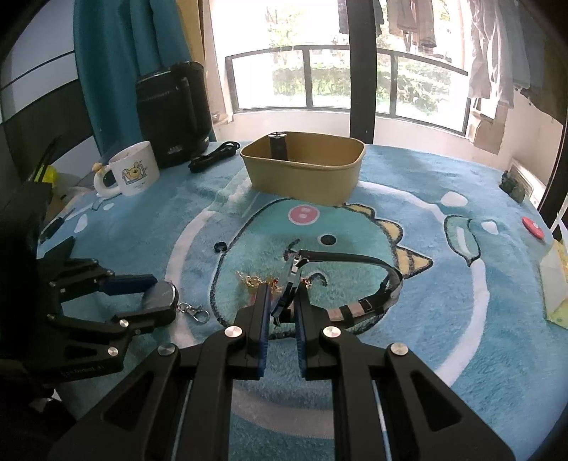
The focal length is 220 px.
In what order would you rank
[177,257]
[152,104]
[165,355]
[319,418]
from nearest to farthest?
[165,355] < [319,418] < [177,257] < [152,104]

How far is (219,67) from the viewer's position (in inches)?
58.52

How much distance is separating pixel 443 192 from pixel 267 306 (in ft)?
1.010

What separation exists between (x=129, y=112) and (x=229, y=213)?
594 millimetres

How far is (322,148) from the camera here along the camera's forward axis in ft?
1.036

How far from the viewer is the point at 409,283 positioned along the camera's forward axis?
163 mm

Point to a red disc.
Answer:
(533,227)

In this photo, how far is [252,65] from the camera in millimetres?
1521

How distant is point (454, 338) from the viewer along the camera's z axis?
116 mm

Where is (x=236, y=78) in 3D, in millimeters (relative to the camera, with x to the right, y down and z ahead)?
(-428, -1483, 1641)

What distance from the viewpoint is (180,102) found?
1.112 ft

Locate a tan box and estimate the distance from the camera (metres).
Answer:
(304,167), 0.233 metres

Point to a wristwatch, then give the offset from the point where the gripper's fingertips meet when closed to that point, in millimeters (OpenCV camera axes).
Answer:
(355,284), offset (61, 5, 45)

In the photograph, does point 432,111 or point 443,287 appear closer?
point 443,287

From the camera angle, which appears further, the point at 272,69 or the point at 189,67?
the point at 272,69

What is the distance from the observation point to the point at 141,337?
14.6 cm

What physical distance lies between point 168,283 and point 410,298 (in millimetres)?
208

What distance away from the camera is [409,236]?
20.4 cm

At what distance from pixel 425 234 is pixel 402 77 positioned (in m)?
1.842

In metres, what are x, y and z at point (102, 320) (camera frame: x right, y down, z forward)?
(-0.184, 0.088, 0.155)
